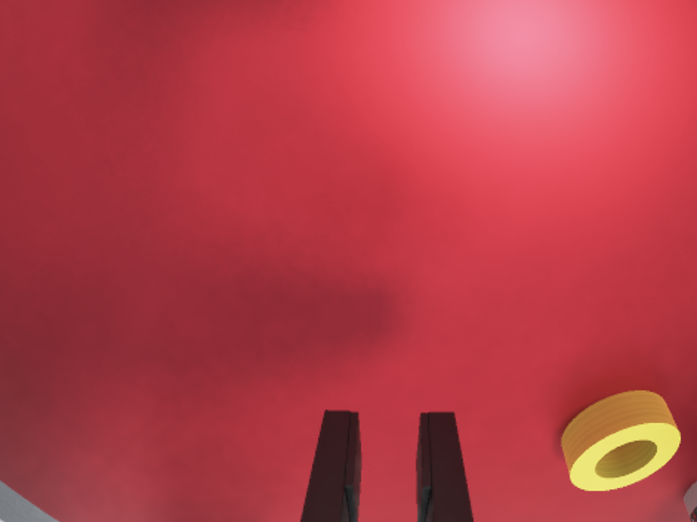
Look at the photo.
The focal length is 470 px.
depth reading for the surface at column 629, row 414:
166 millimeters.
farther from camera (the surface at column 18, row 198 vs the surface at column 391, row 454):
The surface at column 391, row 454.
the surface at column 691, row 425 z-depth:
189 millimeters.
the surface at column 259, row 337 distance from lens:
172 millimeters.
